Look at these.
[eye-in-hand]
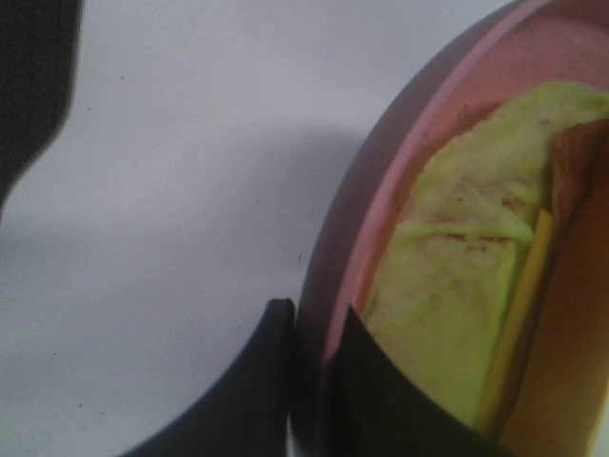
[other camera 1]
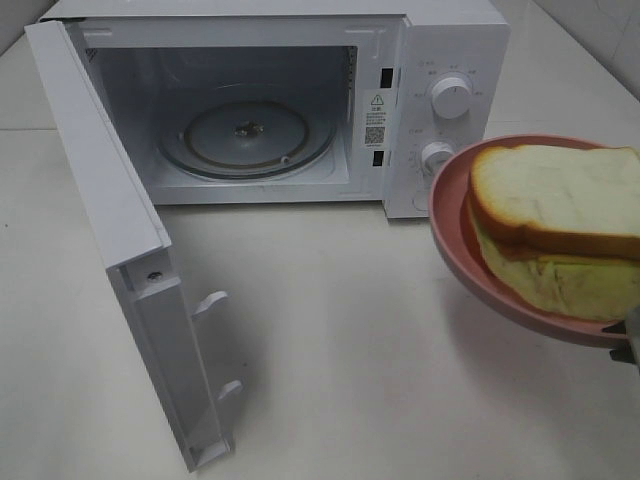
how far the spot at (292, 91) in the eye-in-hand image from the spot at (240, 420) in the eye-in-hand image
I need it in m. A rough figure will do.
0.23m
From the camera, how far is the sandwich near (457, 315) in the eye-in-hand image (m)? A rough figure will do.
0.13m
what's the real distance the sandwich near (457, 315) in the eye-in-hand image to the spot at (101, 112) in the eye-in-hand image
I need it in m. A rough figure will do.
0.18m
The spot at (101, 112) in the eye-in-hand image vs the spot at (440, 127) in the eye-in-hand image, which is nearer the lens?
the spot at (440, 127) in the eye-in-hand image
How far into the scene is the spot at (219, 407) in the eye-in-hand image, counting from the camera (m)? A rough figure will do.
0.07m
